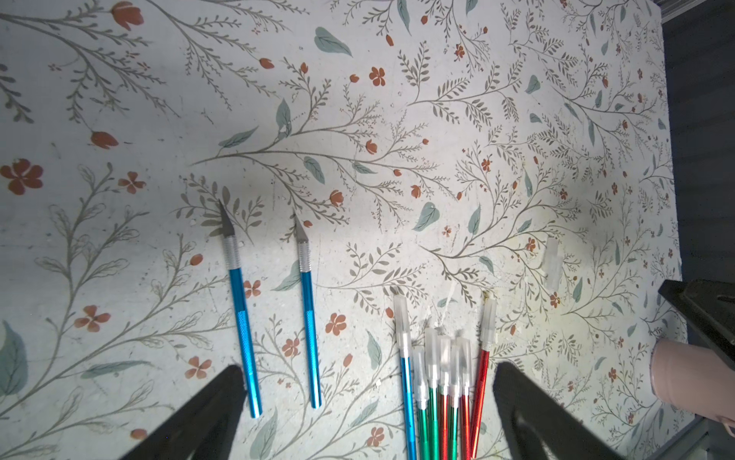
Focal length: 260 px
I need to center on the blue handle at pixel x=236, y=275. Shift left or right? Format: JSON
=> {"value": "left"}
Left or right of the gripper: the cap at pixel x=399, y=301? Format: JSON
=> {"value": "right"}
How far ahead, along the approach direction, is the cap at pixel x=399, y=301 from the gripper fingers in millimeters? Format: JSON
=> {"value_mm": 108}
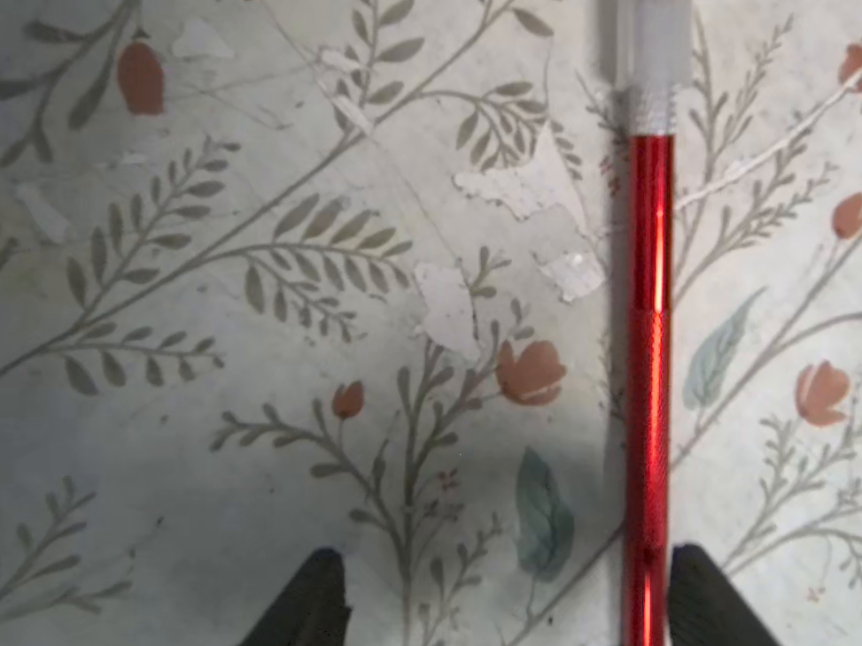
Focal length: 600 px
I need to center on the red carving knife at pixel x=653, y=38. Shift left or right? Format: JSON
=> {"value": "right"}
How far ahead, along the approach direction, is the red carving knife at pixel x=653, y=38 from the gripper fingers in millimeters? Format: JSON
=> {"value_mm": 38}
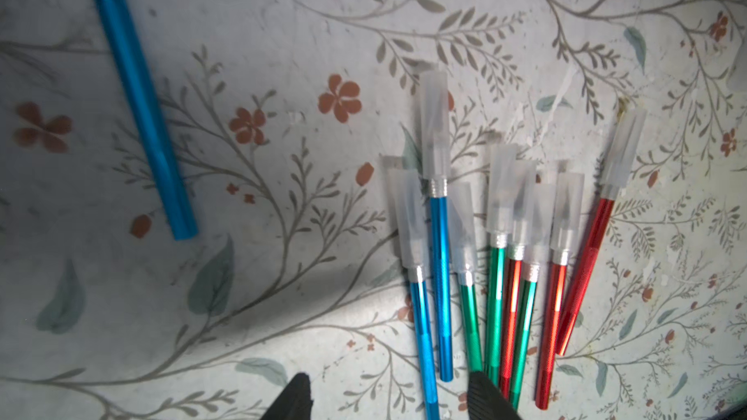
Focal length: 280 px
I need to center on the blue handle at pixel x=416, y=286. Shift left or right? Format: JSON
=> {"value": "right"}
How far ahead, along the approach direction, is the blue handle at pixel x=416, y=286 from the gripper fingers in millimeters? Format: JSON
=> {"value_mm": 42}
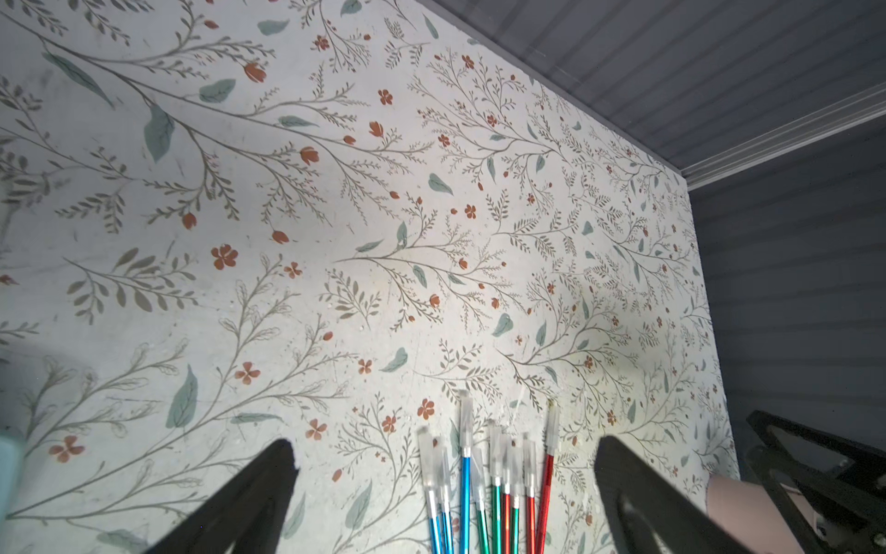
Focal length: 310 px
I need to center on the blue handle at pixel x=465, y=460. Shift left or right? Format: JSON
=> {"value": "right"}
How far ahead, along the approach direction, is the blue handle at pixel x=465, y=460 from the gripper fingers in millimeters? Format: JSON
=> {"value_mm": 118}
